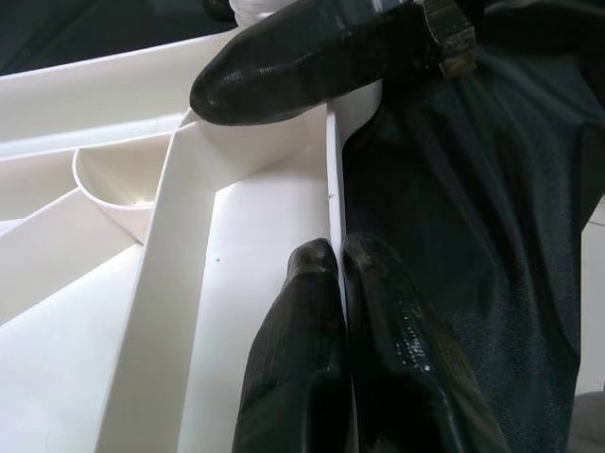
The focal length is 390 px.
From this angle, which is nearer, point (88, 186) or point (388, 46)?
point (388, 46)

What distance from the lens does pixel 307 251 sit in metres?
0.09

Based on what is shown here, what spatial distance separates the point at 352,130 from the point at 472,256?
0.233 ft

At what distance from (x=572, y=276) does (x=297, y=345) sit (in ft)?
0.35

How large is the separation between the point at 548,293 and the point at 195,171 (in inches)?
5.16

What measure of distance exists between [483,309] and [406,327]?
0.244 feet

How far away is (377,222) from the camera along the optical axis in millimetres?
144

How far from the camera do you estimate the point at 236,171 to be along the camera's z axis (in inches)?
6.39

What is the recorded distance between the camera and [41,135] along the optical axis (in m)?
0.18

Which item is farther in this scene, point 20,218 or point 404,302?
point 20,218

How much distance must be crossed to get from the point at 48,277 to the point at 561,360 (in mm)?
182

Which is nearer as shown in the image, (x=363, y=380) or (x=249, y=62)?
(x=363, y=380)

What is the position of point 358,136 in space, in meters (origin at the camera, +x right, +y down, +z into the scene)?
(0.023, -0.039, 0.169)

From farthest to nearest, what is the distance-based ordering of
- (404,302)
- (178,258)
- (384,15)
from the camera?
(178,258) → (384,15) → (404,302)

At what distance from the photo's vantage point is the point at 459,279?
0.419 ft

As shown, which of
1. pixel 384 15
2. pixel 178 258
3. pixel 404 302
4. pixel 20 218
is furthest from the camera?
pixel 20 218

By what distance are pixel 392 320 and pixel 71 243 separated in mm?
133

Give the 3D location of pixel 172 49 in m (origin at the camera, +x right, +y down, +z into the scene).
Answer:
(-0.053, -0.070, 0.153)

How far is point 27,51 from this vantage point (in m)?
0.25

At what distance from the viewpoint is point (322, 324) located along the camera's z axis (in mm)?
65

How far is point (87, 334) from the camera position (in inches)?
5.60

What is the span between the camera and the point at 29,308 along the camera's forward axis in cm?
15.5

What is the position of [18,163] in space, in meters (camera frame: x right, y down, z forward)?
(-0.116, -0.025, 0.154)
